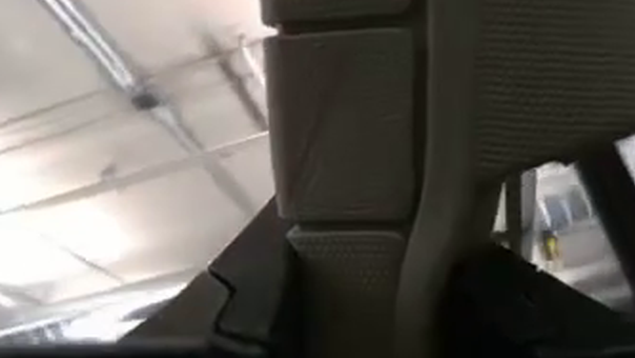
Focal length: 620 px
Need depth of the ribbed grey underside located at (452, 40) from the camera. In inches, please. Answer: 3.0in
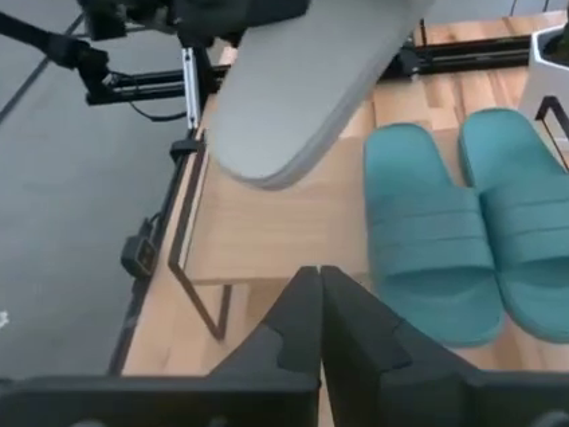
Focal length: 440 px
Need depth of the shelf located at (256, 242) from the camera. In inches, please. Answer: 18.2in
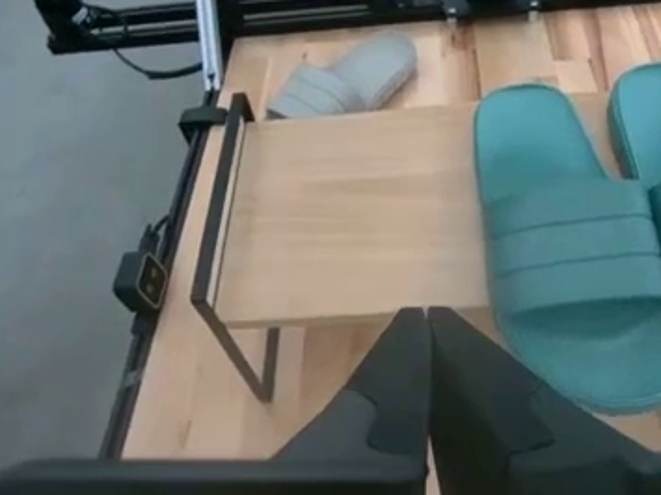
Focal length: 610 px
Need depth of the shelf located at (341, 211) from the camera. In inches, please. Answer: 18.2in
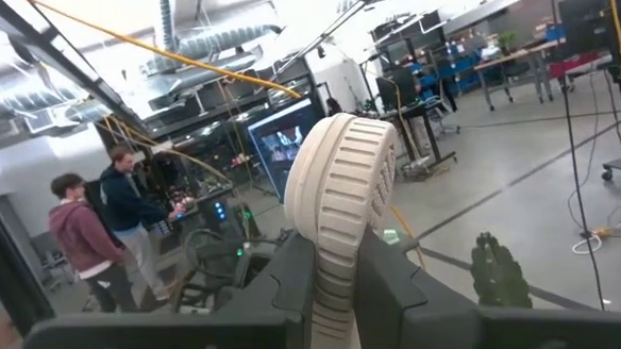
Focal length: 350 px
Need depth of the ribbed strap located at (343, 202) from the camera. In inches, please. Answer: 3.6in
